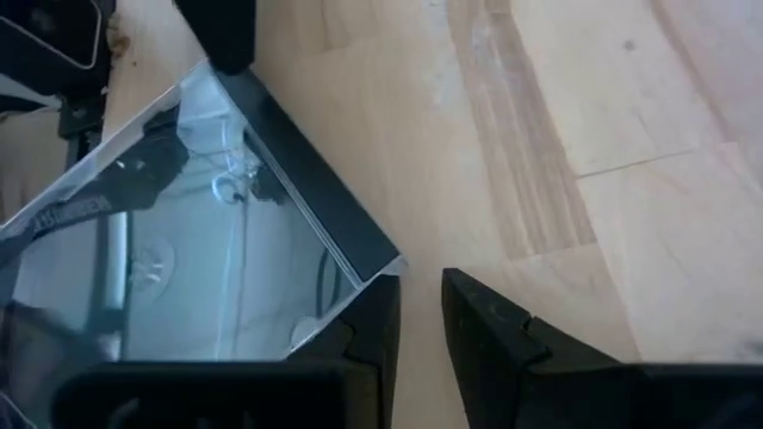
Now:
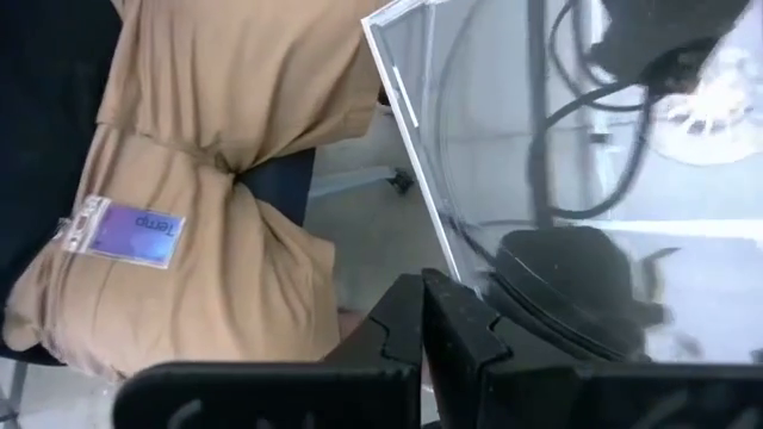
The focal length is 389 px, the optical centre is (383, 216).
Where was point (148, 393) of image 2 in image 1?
on the gripper
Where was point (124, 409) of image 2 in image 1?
on the gripper
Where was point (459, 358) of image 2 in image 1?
on the gripper
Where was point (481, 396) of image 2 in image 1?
on the gripper
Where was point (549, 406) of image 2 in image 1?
on the gripper
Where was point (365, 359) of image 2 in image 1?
on the gripper
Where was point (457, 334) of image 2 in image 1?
on the gripper
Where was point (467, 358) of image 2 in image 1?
on the gripper
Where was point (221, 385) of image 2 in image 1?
on the gripper
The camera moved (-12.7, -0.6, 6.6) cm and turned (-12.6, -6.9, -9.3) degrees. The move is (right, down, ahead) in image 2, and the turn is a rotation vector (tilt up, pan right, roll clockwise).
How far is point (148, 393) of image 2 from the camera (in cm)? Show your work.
Same point in image 1: it moves with the camera, so can't triangulate
Depth by eye: about 3.6 cm
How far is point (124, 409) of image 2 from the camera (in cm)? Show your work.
Same point in image 1: it moves with the camera, so can't triangulate
Depth by eye: about 3.7 cm
